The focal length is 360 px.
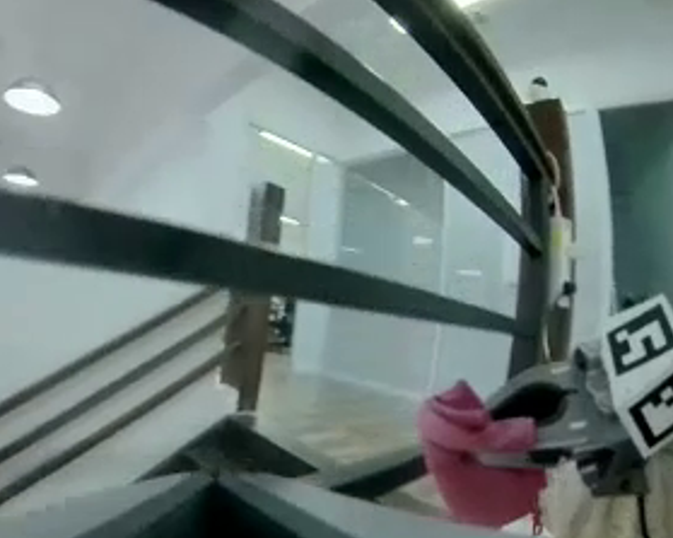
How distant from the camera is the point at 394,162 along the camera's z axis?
362.8 centimetres

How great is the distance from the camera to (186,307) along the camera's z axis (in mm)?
1542

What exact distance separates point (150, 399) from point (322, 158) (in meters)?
3.065

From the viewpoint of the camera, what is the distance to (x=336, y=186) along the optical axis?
3.913 m

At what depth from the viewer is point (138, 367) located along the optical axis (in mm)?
1352

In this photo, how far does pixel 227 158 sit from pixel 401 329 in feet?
6.809

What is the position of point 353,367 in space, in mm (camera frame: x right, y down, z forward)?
(183, 931, 3490)

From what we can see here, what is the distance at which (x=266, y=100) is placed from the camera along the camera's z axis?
3.285 m

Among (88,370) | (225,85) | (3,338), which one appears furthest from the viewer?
(225,85)

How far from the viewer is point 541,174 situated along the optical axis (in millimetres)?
834

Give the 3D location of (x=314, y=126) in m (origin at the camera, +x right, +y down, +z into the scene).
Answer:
(-0.172, -1.444, 3.691)

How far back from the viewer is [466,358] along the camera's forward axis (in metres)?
2.883

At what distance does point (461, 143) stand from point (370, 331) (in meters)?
1.813

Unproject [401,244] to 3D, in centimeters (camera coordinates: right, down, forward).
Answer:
(59.0, -21.9, 345.1)

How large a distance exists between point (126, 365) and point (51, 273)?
0.503m

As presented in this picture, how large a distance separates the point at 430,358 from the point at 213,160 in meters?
2.383

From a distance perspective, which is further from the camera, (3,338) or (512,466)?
(3,338)

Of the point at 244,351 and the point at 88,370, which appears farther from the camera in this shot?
the point at 244,351

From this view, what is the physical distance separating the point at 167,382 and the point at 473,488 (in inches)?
58.28

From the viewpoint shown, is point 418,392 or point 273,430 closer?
point 273,430

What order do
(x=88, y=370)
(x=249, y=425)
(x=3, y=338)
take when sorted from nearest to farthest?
(x=3, y=338) < (x=88, y=370) < (x=249, y=425)

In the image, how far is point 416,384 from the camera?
3.093 meters

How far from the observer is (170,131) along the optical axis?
3022 millimetres
